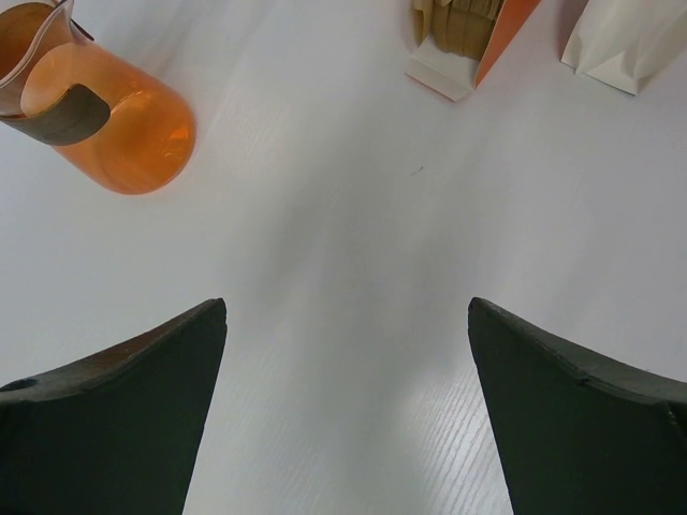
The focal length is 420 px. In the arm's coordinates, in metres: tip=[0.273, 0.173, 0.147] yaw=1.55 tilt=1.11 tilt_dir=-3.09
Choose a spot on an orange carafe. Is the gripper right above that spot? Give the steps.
Orange carafe: pixel (125, 128)
Going straight down, the gripper lands at: (379, 327)
Error right in the picture ~ -0.150 m
Error up in the picture ~ 0.121 m
Picture right, in the arm's axes = (cos(yaw), sin(yaw)) = (cos(1.55), sin(1.55)) = (0.021, 1.000)
Picture up, in the arm's axes = (-sin(yaw), cos(yaw)) = (-1.000, 0.021)
Move = error right * picture right + error up * picture up = -0.150 * (0.021, 1.000) + 0.121 * (-1.000, 0.021) = (-0.124, -0.147) m
Goal = tip + move = (0.273, 0.173) + (-0.124, -0.147) = (0.149, 0.026) m
Distance to move = sqrt((-0.124)**2 + (-0.147)**2) = 0.192 m
Lined up (within 0.02 m)? 0.192 >= 0.02, so no
